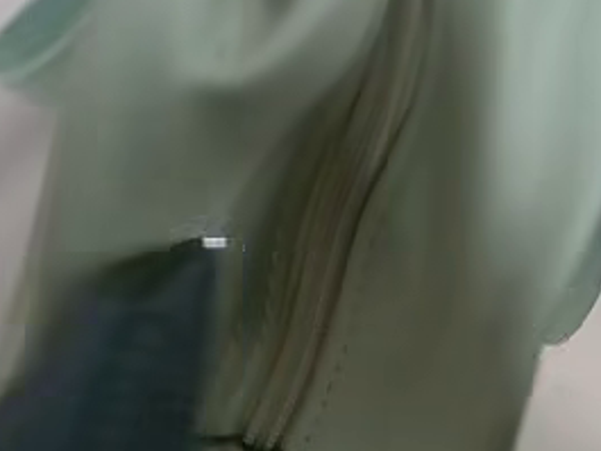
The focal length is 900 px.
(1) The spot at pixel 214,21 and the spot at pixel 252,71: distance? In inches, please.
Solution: A string stretched from the spot at pixel 214,21 to the spot at pixel 252,71 would measure 0.3 in.
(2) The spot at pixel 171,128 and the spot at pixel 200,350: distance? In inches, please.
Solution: A string stretched from the spot at pixel 171,128 to the spot at pixel 200,350 would measure 1.0 in.
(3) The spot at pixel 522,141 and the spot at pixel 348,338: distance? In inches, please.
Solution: A string stretched from the spot at pixel 522,141 to the spot at pixel 348,338 would measure 1.6 in.
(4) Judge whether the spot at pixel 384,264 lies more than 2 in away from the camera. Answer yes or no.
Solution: Yes.
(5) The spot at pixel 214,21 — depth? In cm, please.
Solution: The distance from the camera to the spot at pixel 214,21 is 9.9 cm.
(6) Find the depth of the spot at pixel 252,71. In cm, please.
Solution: The spot at pixel 252,71 lies at roughly 9.9 cm from the camera.
